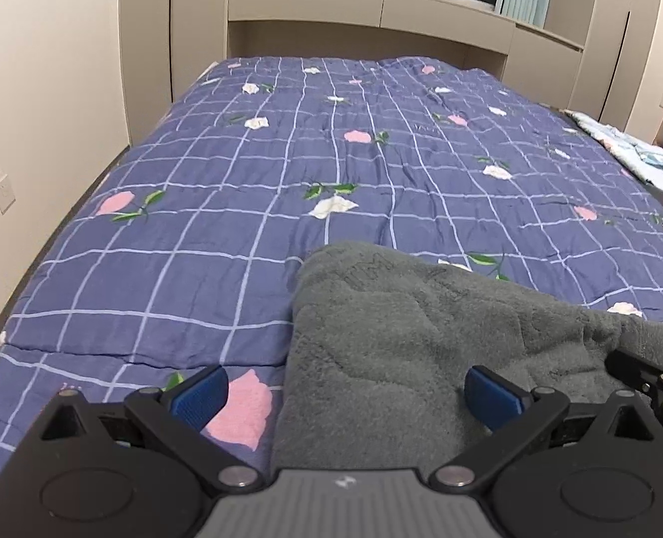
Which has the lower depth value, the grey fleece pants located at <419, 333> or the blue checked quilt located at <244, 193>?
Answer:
Going with the grey fleece pants.
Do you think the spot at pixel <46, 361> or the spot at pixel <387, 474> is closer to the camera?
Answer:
The spot at pixel <387, 474>, it seems.
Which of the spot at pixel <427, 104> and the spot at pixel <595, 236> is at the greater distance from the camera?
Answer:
The spot at pixel <427, 104> is further.
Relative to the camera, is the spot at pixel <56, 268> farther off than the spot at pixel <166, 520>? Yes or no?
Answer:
yes
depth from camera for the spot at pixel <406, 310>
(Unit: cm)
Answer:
Depth: 16.8 centimeters.
